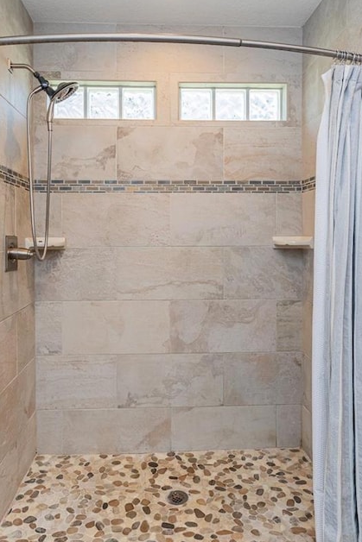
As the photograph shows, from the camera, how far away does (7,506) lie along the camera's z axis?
194 centimetres

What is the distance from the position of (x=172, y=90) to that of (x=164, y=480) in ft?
6.79

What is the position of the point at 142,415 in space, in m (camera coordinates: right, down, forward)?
(-0.22, 0.81, 2.43)

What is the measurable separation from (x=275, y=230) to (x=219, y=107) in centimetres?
78

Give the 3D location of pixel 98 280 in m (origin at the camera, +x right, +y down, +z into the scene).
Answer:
(-0.46, 0.05, 2.33)

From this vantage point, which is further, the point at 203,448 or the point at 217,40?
the point at 203,448

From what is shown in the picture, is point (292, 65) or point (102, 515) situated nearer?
point (102, 515)

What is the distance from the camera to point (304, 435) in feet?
8.07

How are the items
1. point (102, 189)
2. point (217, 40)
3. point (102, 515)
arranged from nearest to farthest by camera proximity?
point (217, 40)
point (102, 515)
point (102, 189)

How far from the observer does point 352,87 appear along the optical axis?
57.0 inches

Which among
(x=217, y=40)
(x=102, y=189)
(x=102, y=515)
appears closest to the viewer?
(x=217, y=40)

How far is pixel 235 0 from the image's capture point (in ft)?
6.59

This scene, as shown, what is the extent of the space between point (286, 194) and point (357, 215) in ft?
3.10

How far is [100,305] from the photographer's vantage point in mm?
2351

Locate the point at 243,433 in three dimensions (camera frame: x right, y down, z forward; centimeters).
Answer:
(35, 92, 249)

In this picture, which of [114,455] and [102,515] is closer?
[102,515]

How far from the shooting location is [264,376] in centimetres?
247

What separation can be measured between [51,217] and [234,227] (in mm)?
1026

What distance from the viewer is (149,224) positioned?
7.59 feet

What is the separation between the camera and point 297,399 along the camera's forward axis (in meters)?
2.50

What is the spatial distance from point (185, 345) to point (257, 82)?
5.07 feet

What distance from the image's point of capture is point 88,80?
2.23m

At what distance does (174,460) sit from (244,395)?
1.71 ft
